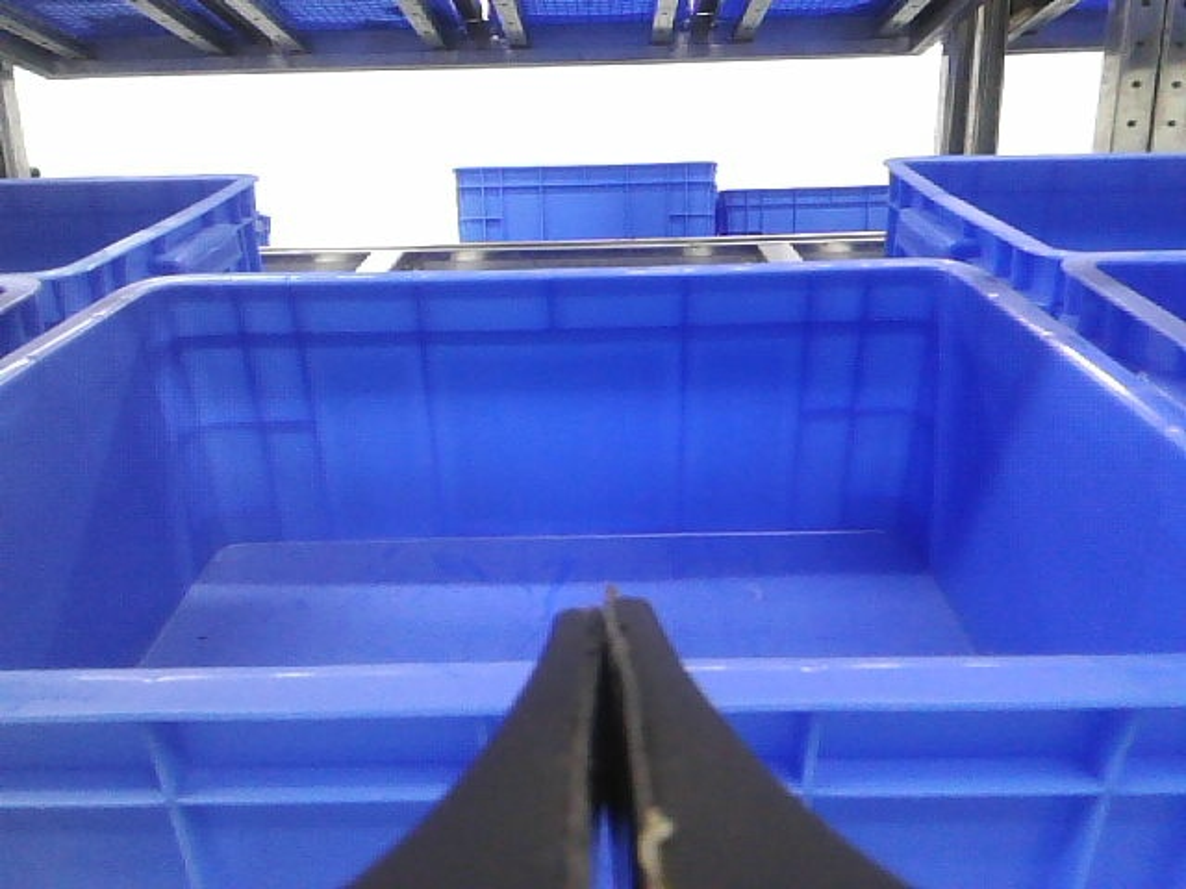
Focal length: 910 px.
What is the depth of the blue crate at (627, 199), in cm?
149.2
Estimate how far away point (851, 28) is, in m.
2.076
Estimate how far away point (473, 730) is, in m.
0.197
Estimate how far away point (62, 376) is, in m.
0.390
